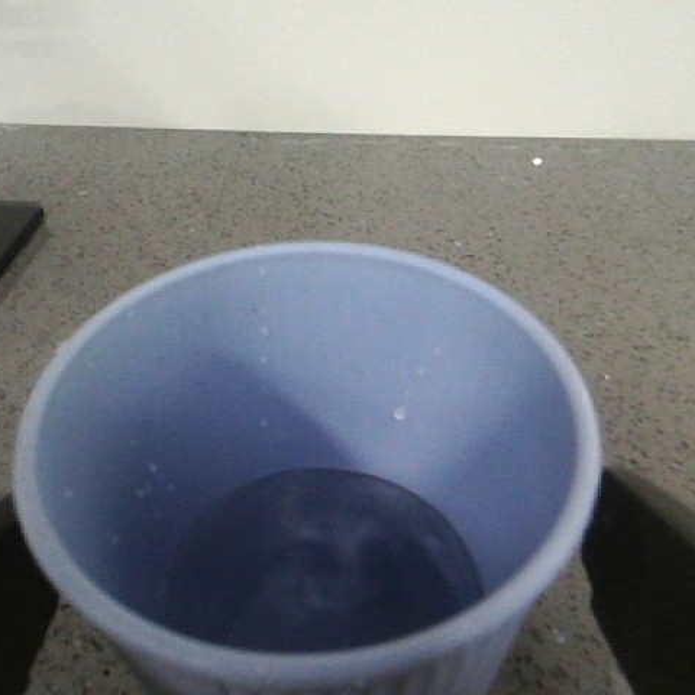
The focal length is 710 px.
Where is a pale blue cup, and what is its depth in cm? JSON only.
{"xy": [248, 365], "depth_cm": 14.1}
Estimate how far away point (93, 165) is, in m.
0.393
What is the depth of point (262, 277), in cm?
13.5
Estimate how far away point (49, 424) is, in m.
0.108
